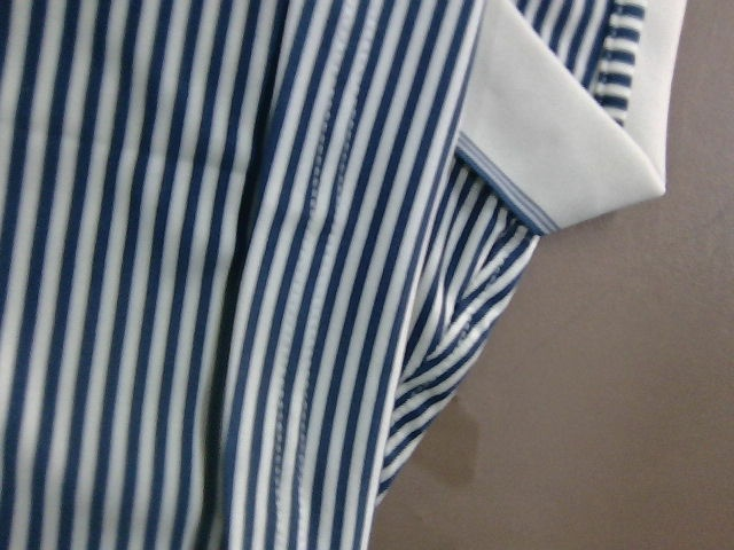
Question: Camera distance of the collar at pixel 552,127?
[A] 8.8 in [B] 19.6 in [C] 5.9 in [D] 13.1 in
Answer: C

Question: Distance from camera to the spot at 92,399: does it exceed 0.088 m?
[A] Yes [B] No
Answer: A

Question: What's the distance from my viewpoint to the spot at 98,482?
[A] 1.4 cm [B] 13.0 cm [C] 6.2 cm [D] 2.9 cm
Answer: B

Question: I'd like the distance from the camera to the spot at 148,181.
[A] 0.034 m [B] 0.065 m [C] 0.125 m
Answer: C

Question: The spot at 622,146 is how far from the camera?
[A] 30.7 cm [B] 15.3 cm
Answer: B

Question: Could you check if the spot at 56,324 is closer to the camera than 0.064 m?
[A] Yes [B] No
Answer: B

